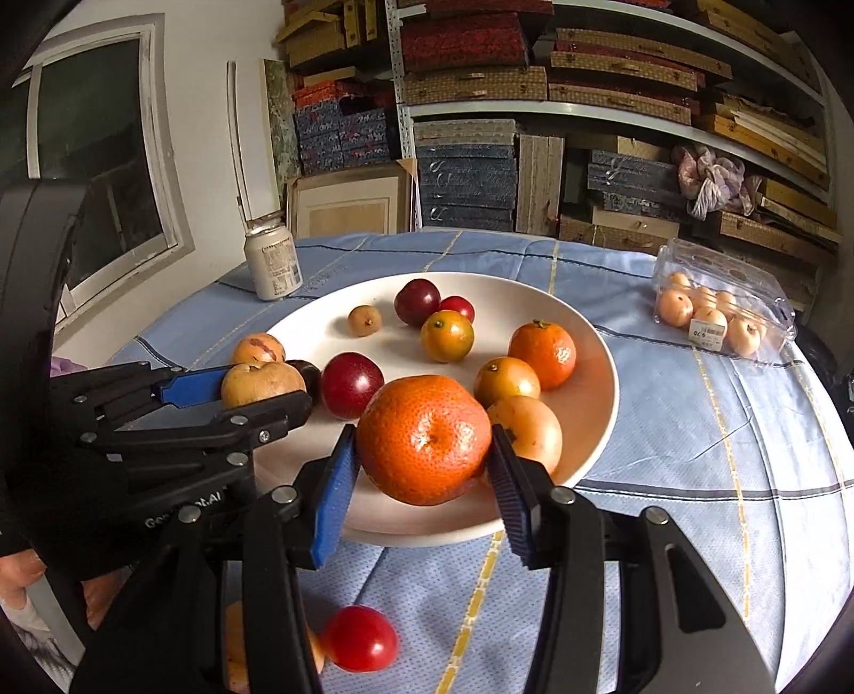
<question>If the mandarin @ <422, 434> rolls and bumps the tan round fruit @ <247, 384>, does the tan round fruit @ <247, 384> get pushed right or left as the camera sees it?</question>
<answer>left</answer>
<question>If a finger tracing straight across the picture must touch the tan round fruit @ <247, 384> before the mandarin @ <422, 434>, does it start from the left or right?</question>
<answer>left</answer>
